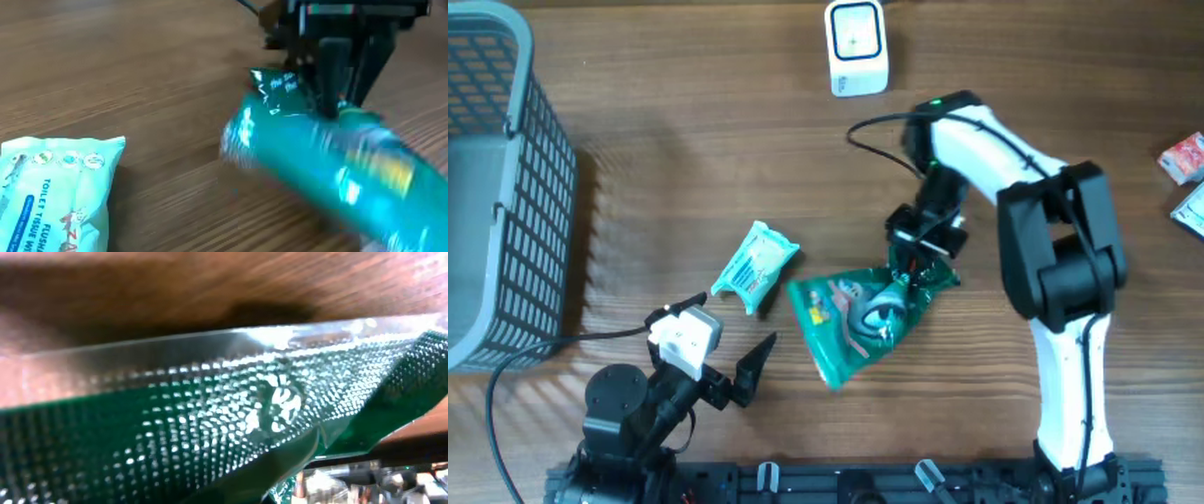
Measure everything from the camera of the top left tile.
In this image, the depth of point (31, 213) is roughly 8 inches.
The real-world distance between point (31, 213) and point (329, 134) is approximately 7 inches.
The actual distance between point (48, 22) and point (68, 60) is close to 3 inches.
